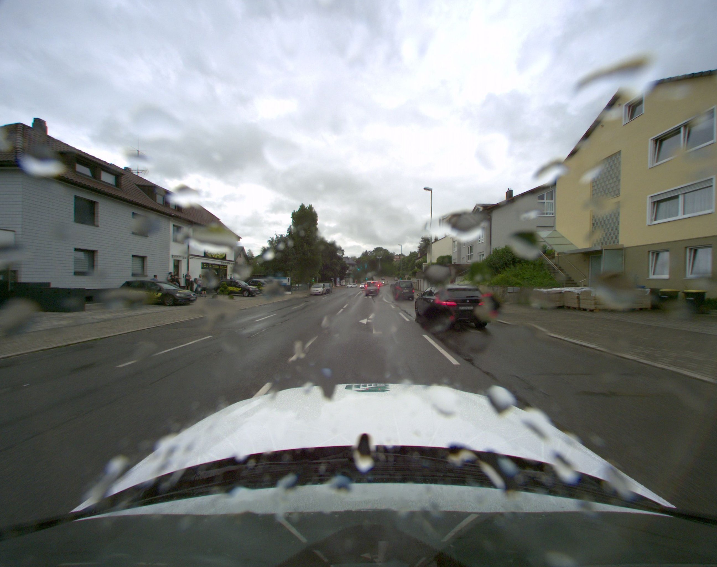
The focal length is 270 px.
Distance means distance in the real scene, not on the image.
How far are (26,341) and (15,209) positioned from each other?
33.6 feet

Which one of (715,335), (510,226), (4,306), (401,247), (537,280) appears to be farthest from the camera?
(401,247)

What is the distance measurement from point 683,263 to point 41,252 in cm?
2983

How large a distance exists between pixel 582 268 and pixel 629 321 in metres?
9.75

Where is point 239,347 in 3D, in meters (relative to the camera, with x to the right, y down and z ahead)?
(-3.05, 1.59, 6.58)

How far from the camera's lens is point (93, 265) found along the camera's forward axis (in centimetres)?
1580

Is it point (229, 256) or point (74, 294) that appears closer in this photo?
point (74, 294)

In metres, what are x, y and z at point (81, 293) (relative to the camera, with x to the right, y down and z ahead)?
(-13.09, 0.52, 12.47)

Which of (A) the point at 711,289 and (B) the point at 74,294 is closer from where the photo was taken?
(A) the point at 711,289

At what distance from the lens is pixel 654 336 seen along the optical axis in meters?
6.92

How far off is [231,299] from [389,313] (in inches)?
576

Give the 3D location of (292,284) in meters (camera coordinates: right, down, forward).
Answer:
(-9.49, 0.29, 35.84)

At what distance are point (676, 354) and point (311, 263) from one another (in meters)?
44.8

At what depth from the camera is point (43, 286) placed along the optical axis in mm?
12628

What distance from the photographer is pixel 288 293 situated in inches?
1395

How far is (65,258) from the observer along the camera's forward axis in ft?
46.4

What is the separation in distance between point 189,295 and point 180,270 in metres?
8.24

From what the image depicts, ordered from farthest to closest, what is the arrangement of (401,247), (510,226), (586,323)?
(401,247) → (510,226) → (586,323)

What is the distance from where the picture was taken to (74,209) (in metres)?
14.5

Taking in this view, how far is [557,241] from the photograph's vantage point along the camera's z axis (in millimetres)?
18384

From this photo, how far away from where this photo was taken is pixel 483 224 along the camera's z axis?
31.6 metres

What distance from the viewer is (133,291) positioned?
621 inches

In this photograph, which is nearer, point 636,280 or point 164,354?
point 164,354
